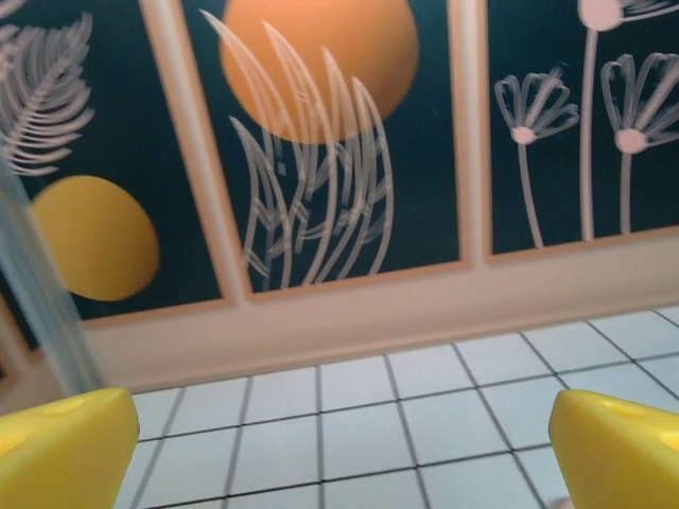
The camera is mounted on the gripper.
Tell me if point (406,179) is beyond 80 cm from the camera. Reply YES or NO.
NO

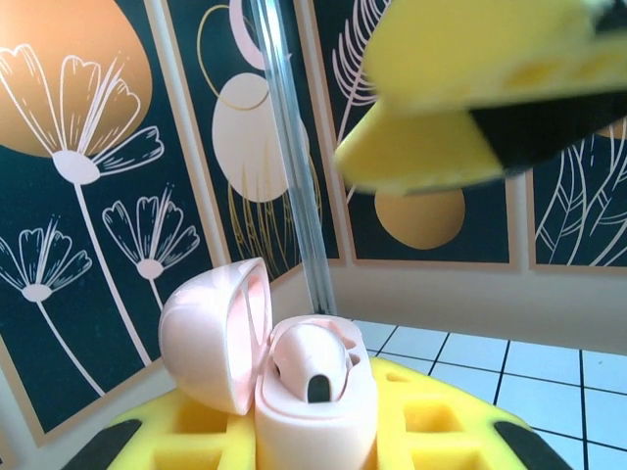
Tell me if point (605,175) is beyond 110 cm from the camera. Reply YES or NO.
NO

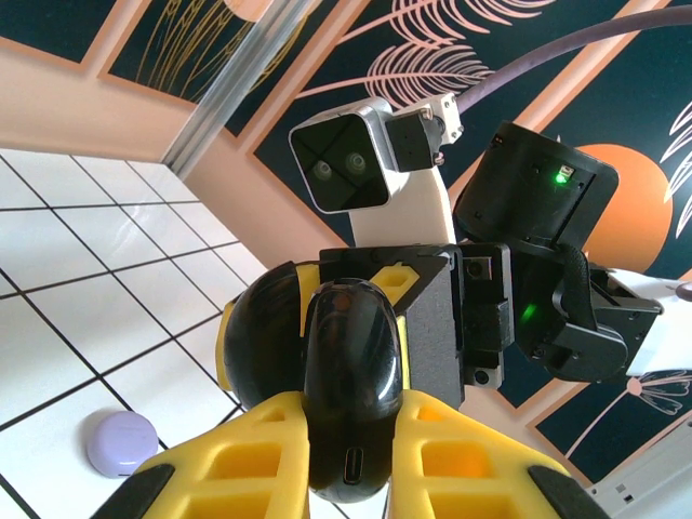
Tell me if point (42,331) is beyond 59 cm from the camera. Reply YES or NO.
NO

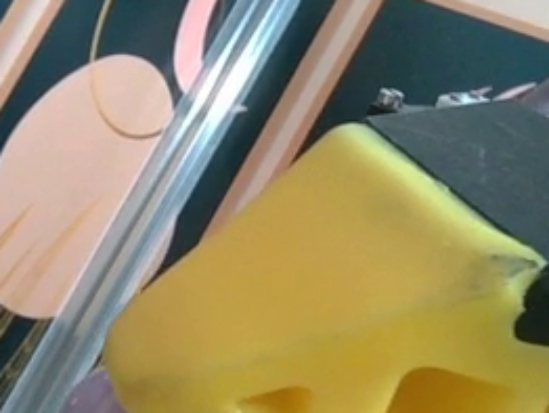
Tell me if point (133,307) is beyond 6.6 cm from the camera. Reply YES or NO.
YES

